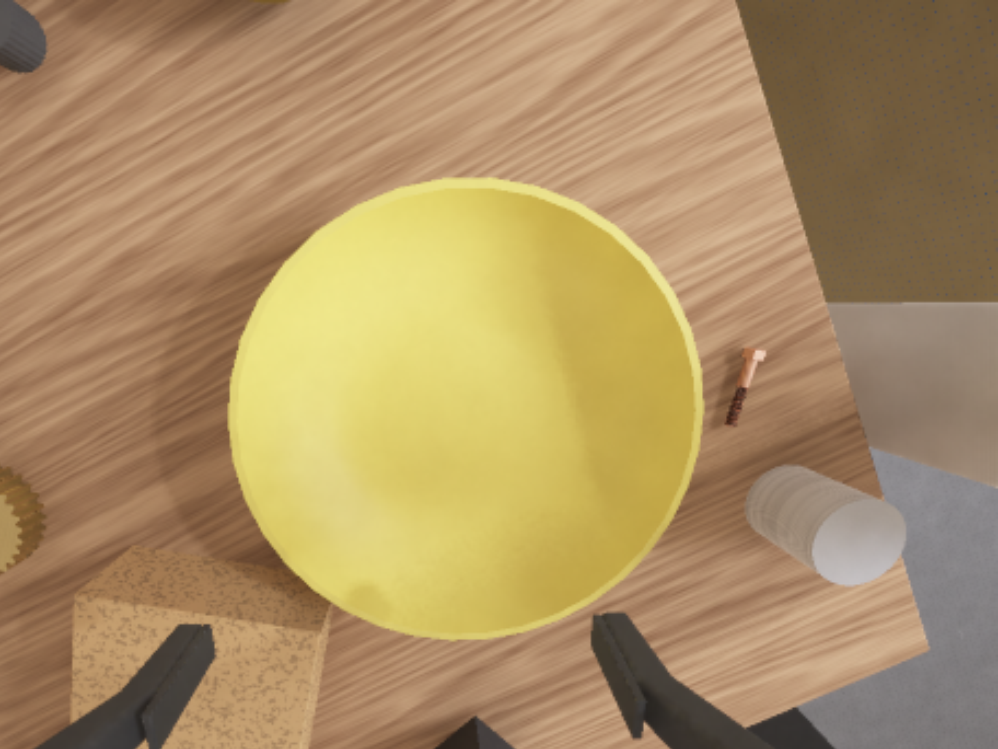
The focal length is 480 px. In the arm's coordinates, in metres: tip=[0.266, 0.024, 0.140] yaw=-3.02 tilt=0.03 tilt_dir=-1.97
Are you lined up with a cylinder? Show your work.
Cylinder: pixel (826, 524)
Spot straight below the gripper: (410, 508)
Offset right in the image ≈ 0.160 m
Offset up in the image ≈ 0.005 m (measured parallel to the ground, though from here the point appears below the landing spot)
Image right, in the arm's axes = (cos(yaw), sin(yaw)) = (cos(-3.02), sin(-3.02)) = (-0.993, -0.121)
Image up, in the arm's axes = (-sin(yaw), cos(yaw)) = (0.121, -0.993)
Move = offset right · image right + offset up · image up = 0.160 · (-0.993, -0.121) + 0.005 · (0.121, -0.993) = (-0.158, -0.024) m
Goal = tip + move = (0.266, 0.024) + (-0.158, -0.024) = (0.108, 0.000) m
Distance to move = √((-0.158)² + (-0.024)²) = 0.160 m
Lined up (within 0.02 m)? 0.160 ≥ 0.02, so no
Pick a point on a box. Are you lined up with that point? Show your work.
Box: pixel (235, 706)
Spot straight below the gripper: (410, 508)
Offset right in the image ≈ -0.073 m
Offset up in the image ≈ -0.068 m
Image right, in the arm's axes = (cos(yaw), sin(yaw)) = (cos(-3.02), sin(-3.02)) = (-0.993, -0.121)
Image up, in the arm's axes = (-sin(yaw), cos(yaw)) = (0.121, -0.993)
Move = offset right · image right + offset up · image up = -0.073 · (-0.993, -0.121) + (-0.068) · (0.121, -0.993) = (0.064, 0.076) m
Goal = tip + move = (0.266, 0.024) + (0.064, 0.076) = (0.330, 0.100) m
Distance to move = √(0.064² + 0.076²) = 0.099 m
Lined up (within 0.02 m)? 0.099 ≥ 0.02, so no
